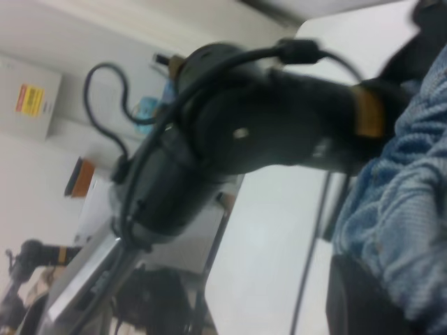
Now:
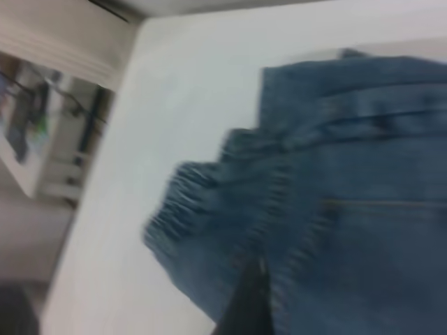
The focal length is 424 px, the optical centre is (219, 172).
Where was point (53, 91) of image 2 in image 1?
hidden
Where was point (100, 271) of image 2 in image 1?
[256, 239]
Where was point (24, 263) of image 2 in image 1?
[180, 252]
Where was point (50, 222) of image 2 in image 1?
[203, 219]
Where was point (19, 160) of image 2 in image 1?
hidden
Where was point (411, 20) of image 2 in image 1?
out of view
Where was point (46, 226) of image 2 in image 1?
[200, 221]
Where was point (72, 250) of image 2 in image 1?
[231, 223]
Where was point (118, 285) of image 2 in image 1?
[271, 250]
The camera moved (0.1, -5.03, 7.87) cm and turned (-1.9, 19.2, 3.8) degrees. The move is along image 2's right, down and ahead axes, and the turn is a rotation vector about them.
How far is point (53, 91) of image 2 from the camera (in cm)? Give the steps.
In image 1: hidden, so can't triangulate
Estimated depth: about 153.9 cm
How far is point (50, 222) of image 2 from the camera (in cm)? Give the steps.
In image 1: (203, 219)
Lens distortion: small
Without the rotation = (203, 219) rotated by (1.9, -19.2, -3.8) degrees = (57, 214)
Parallax in y = 214 - 222 = -8 px, too small to triangulate
Estimated depth: about 276.9 cm
